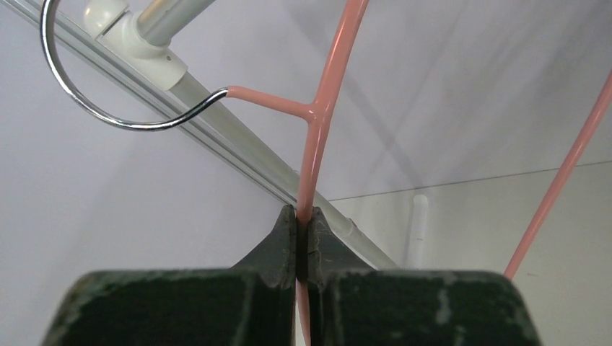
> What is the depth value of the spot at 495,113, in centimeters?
44.1 cm
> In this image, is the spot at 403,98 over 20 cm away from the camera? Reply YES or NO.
YES
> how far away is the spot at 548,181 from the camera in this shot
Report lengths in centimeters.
50.4 cm
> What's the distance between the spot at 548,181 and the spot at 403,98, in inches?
11.2 in
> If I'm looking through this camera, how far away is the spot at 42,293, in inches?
17.2 in
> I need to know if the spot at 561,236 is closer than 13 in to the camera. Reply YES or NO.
NO
